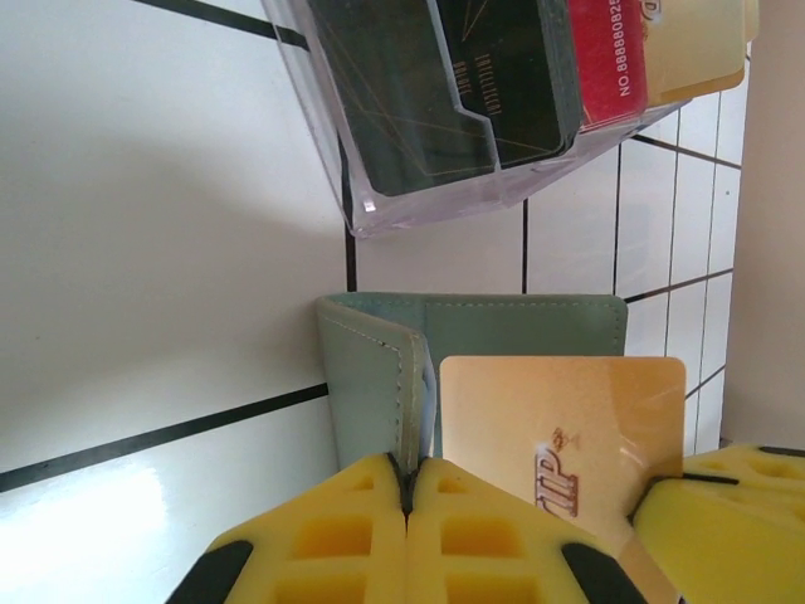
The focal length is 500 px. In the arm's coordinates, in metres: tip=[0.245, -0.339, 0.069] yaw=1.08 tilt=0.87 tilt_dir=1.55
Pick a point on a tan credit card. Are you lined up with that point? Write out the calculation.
Tan credit card: at (571, 433)
Spot straight below the gripper: (247, 415)
Offset right in the image ≈ 0.041 m
Offset up in the image ≈ 0.002 m
Image right, in the arm's axes = (cos(yaw), sin(yaw)) = (cos(1.08), sin(1.08)) = (0.471, 0.882)
Image up, in the arm's axes = (-sin(yaw), cos(yaw)) = (-0.882, 0.471)
Move = offset right * image right + offset up * image up = 0.041 * (0.471, 0.882) + 0.002 * (-0.882, 0.471) = (0.018, 0.037) m
Goal = tip + move = (0.245, -0.339) + (0.018, 0.037) = (0.263, -0.302) m
Length of the move = sqrt(0.018^2 + 0.037^2) = 0.041 m
Lined up (within 0.02 m)? 0.041 >= 0.02, so no
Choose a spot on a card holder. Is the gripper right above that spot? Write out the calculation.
Card holder: at (386, 342)
Spot straight below the gripper: (247, 415)
Offset right in the image ≈ 0.001 m
Offset up in the image ≈ 0.026 m
Image right, in the arm's axes = (cos(yaw), sin(yaw)) = (cos(1.08), sin(1.08)) = (0.471, 0.882)
Image up, in the arm's axes = (-sin(yaw), cos(yaw)) = (-0.882, 0.471)
Move = offset right * image right + offset up * image up = 0.001 * (0.471, 0.882) + 0.026 * (-0.882, 0.471) = (-0.022, 0.013) m
Goal = tip + move = (0.245, -0.339) + (-0.022, 0.013) = (0.223, -0.326) m
Length of the move = sqrt((-0.022)^2 + 0.013^2) = 0.026 m
Lined up (within 0.02 m)? 0.026 >= 0.02, so no
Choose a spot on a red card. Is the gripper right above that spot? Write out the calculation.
Red card: at (608, 25)
Spot straight below the gripper: (247, 415)
Offset right in the image ≈ 0.084 m
Offset up in the image ≈ 0.108 m
Image right, in the arm's axes = (cos(yaw), sin(yaw)) = (cos(1.08), sin(1.08)) = (0.471, 0.882)
Image up, in the arm's axes = (-sin(yaw), cos(yaw)) = (-0.882, 0.471)
Move = offset right * image right + offset up * image up = 0.084 * (0.471, 0.882) + 0.108 * (-0.882, 0.471) = (-0.056, 0.125) m
Goal = tip + move = (0.245, -0.339) + (-0.056, 0.125) = (0.189, -0.214) m
Length of the move = sqrt((-0.056)^2 + 0.125^2) = 0.137 m
Lined up (within 0.02 m)? 0.137 >= 0.02, so no
